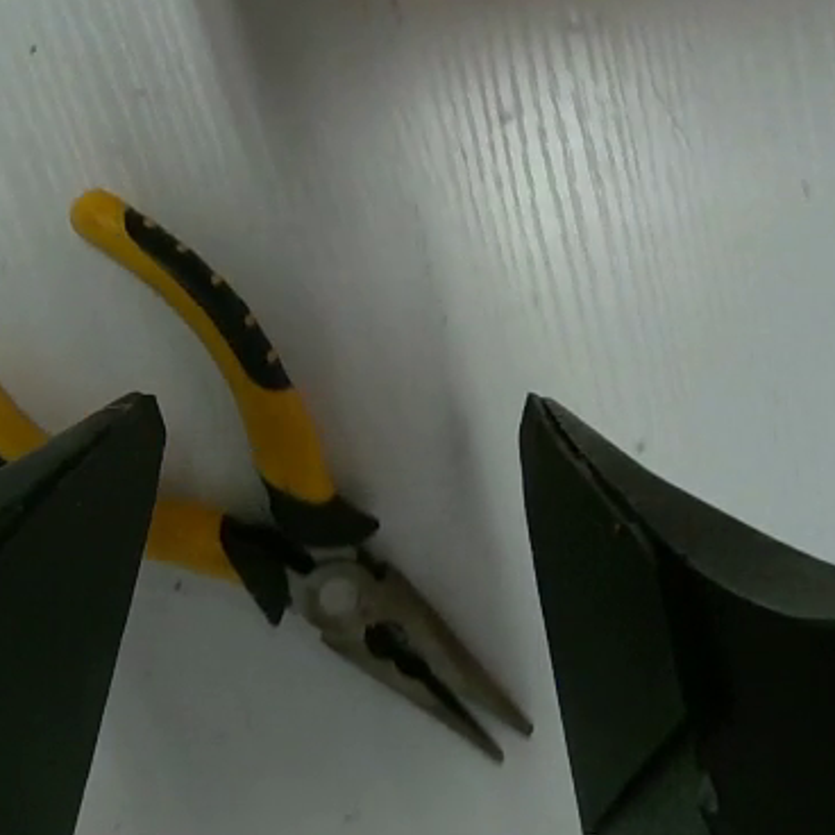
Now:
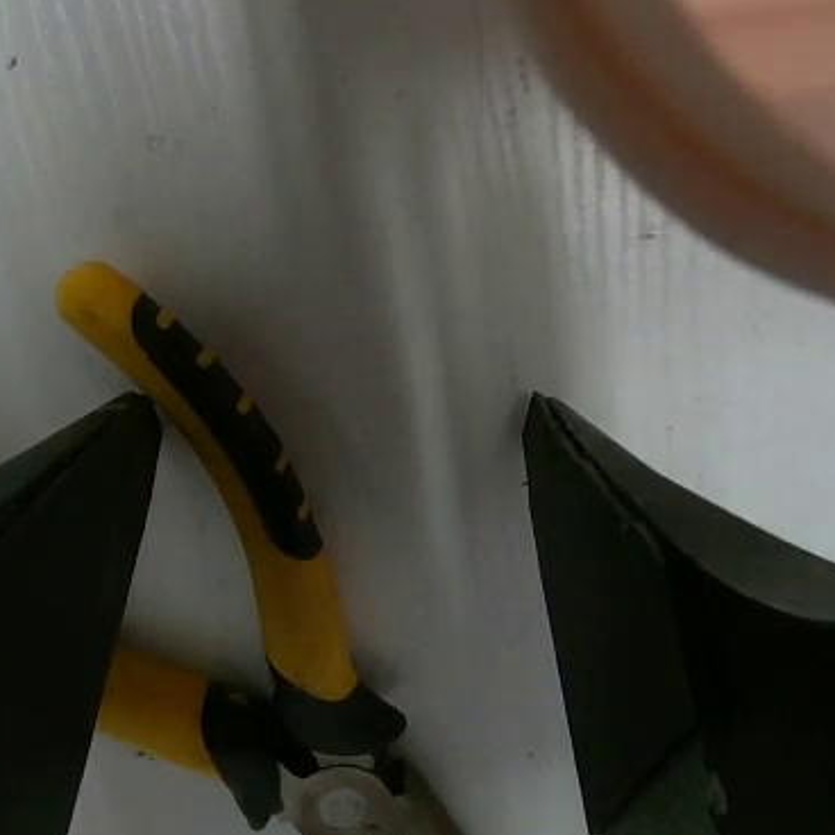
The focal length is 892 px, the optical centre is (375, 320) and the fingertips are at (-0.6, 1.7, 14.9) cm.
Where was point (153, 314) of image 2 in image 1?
[140, 219]
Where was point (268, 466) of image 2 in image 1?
[240, 322]
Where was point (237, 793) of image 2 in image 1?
[255, 594]
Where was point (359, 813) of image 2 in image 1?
[352, 599]
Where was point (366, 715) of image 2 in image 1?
[346, 521]
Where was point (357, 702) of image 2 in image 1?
[336, 507]
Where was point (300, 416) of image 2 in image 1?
[261, 284]
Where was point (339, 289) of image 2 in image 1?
[282, 183]
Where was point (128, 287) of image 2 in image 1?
[119, 203]
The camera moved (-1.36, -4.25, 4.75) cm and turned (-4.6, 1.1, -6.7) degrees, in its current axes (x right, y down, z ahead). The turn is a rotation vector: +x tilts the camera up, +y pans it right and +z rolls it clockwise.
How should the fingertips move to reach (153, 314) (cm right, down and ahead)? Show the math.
In image 1: (140, 219)
Lens distortion: small
With the camera's turn undone = (140, 219) rotated by (4.6, -1.1, 6.7) degrees = (136, 117)
Parallax in y = 117 - 314 = -197 px
Pixels from centre = 117 - 320 = -203 px
Depth = (focal length * move down - pixels from centre * move ahead) / parallax = (892 * (-4.25) - (-203) * 4.75) / (-197) = (-3791 - (-964.25)) / (-197) = -2826.75 / (-197) = 14.3 cm
Right of the camera = (x - centre x) * depth / focal length = (153 - 375) * 14.3 / 892 = -3.6 cm
Down from the camera = (y - centre y) * depth / focal length = (314 - 320) * 14.3 / 892 = -0.1 cm
Offset = (right, down, depth) - fingertips = (-3.6, -0.1, 14.3) - (-0.6, 1.7, 14.9) = (-3.0, -1.8, -0.6) cm
Would closing now pinch that exact spot? maybe
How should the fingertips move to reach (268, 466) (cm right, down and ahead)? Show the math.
In image 1: (240, 322)
Lens distortion: small
With the camera's turn undone = (240, 322) rotated by (4.6, -1.1, 6.7) degrees = (227, 233)
Parallax in y = 233 - 466 = -233 px
Pixels from centre = 233 - 320 = -87 px
Depth = (focal length * move down - pixels from centre * move ahead) / parallax = (892 * (-4.25) - (-87) * 4.75) / (-233) = (-3791 - (-413.25)) / (-233) = -3377.75 / (-233) = 14.5 cm
Right of the camera = (x - centre x) * depth / focal length = (268 - 375) * 14.5 / 892 = -1.7 cm
Down from the camera = (y - centre y) * depth / focal length = (466 - 320) * 14.5 / 892 = 2.4 cm
Offset = (right, down, depth) - fingertips = (-1.7, 2.4, 14.5) - (-0.6, 1.7, 14.9) = (-1.1, 0.7, -0.4) cm
Would closing now pinch that exact spot? yes
